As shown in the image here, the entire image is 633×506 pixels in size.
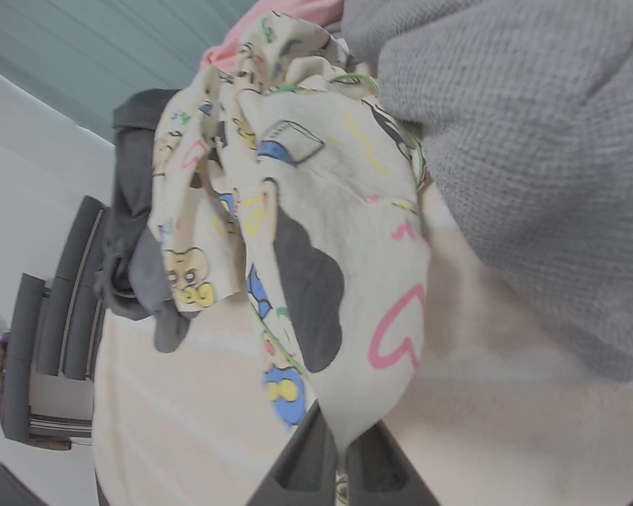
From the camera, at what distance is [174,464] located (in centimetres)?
16.2

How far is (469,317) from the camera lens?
0.095m

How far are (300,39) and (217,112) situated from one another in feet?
0.301

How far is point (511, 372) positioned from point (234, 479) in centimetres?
17.8

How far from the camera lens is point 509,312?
3.39 inches

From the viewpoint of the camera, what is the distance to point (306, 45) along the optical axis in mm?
172

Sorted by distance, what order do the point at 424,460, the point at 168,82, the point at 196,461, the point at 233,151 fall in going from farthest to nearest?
the point at 168,82
the point at 196,461
the point at 233,151
the point at 424,460

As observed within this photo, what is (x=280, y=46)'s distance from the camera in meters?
0.156

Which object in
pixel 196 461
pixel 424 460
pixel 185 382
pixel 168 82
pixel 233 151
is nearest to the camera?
pixel 424 460

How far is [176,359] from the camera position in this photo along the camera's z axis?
0.209 meters

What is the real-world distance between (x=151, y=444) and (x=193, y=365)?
4.79 inches

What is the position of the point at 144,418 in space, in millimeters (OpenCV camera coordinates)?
(-196, 180, 214)

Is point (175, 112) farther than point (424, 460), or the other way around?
point (175, 112)

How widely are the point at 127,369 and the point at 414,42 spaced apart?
42.7 cm

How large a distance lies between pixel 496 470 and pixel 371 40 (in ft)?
0.824

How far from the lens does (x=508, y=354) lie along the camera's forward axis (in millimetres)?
81

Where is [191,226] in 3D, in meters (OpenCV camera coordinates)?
(-0.076, -0.016, 0.143)

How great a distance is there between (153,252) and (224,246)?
88mm

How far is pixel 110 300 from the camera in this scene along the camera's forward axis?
227 mm

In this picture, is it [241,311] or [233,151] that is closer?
[233,151]

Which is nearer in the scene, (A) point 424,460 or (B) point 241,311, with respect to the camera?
(A) point 424,460

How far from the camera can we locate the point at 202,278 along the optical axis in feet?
0.482

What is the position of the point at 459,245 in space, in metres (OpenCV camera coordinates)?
(0.068, -0.004, 0.108)
